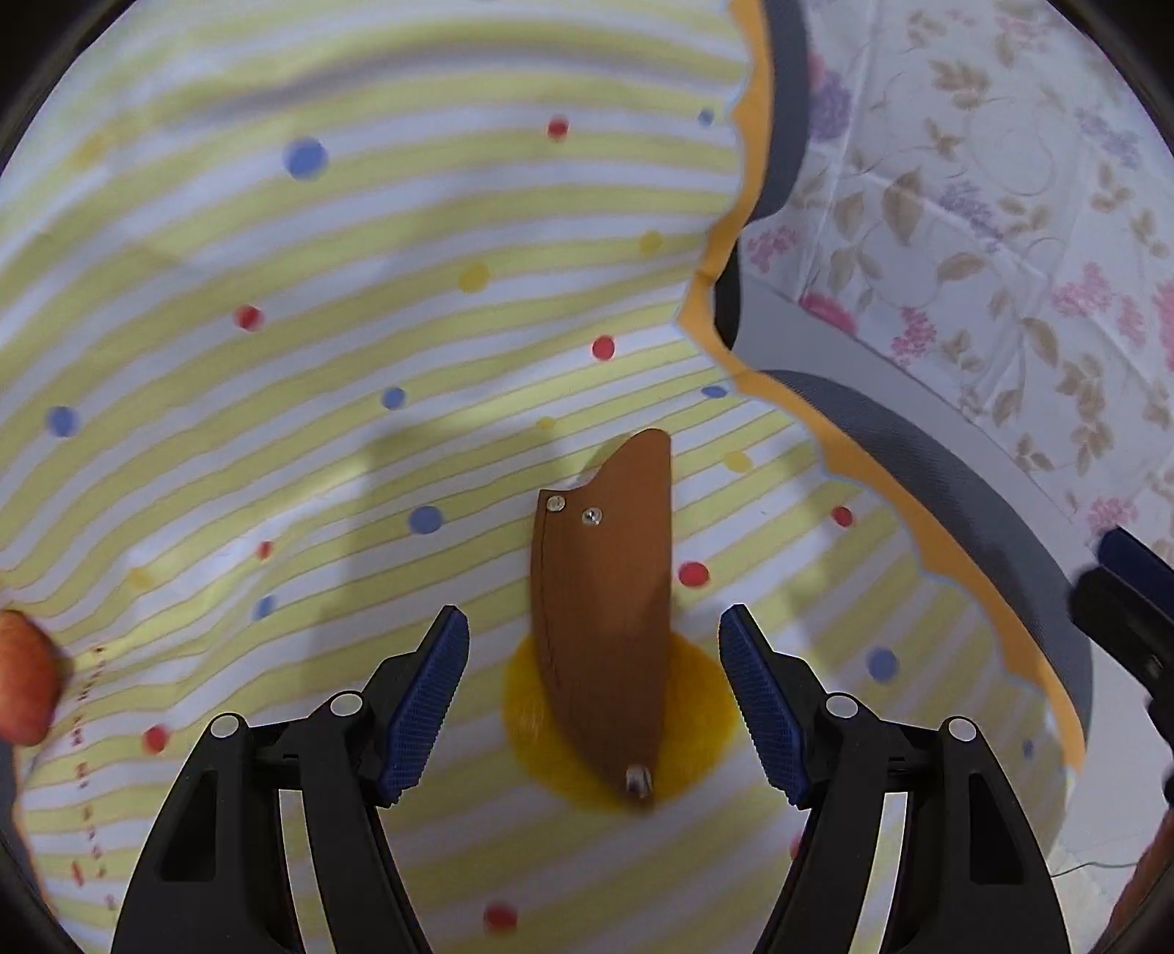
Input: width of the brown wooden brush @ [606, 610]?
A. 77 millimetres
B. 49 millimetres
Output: B
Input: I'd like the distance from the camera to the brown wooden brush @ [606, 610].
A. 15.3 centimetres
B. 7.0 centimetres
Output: A
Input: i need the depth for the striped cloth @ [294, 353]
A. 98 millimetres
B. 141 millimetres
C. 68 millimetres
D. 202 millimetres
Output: B
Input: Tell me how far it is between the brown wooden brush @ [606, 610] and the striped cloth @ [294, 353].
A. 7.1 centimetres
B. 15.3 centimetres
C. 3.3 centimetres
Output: B
